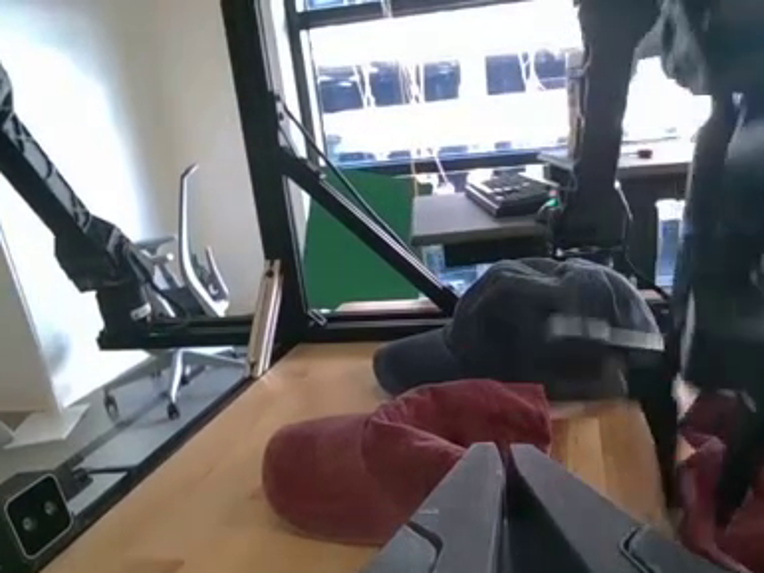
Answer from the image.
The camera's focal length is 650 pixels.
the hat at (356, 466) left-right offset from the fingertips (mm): left: 70
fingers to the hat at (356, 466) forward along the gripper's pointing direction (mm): 255
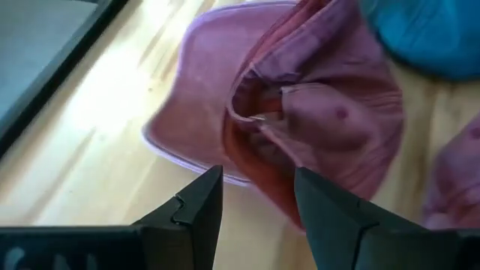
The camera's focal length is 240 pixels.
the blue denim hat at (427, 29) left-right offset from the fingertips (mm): right: 154
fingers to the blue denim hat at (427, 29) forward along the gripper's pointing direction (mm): 137
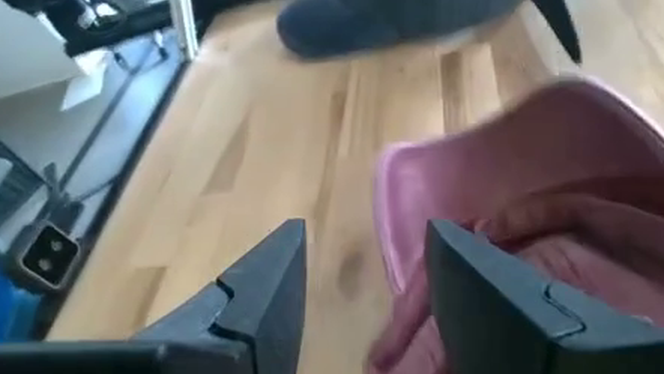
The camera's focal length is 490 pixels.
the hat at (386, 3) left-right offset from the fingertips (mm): right: 41
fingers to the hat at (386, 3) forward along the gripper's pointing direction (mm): 362
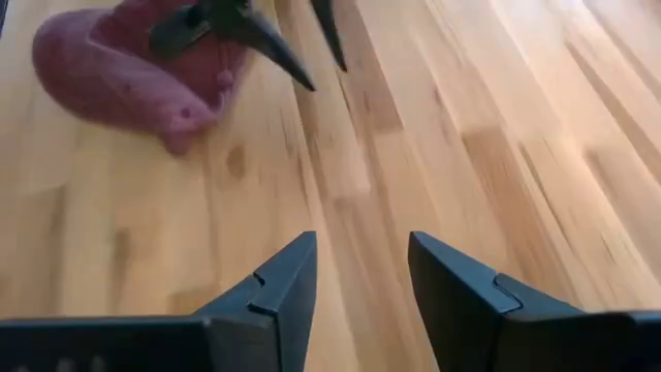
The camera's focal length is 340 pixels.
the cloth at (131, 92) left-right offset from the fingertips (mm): left: 182
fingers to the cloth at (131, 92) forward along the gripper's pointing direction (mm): 191
